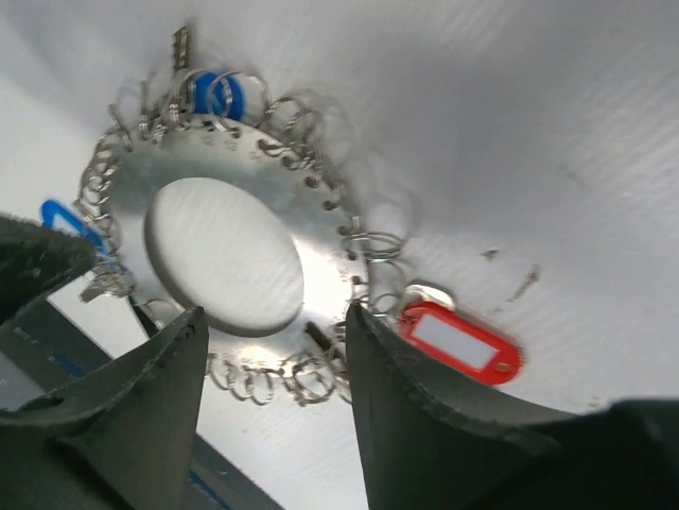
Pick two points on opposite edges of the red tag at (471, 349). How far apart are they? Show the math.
Actual size ≈ 4.9 cm
Edge pixels: (402, 313), (517, 373)
Size in the image = √((517 - 402)² + (373 - 313)²) = 130 px
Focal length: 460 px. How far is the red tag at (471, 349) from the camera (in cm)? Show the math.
Distance = focal length · actual size / size in the image = 460 · 4.9 / 130 = 17.3 cm
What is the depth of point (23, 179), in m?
0.263
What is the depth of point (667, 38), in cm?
11.6
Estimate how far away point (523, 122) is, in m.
0.138
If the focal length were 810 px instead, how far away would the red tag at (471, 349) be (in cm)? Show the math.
Distance = focal length · actual size / size in the image = 810 · 4.9 / 130 = 30.5 cm
